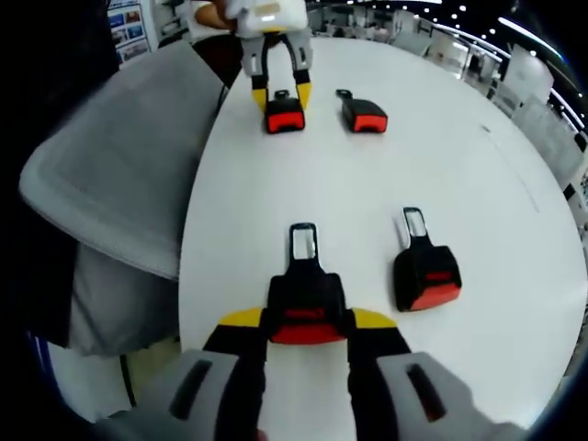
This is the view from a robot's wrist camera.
camera to the surface at column 244, row 223 distance pls
[mm] Format: JSON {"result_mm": 171}
Camera-to-surface at column 198, row 329 range, in mm? Format: JSON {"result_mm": 126}
What distance is the surface at column 147, row 252 from the camera at, in mm? Format: JSON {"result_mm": 134}
i need the depth for the surface at column 341, row 173
[mm] Format: JSON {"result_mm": 194}
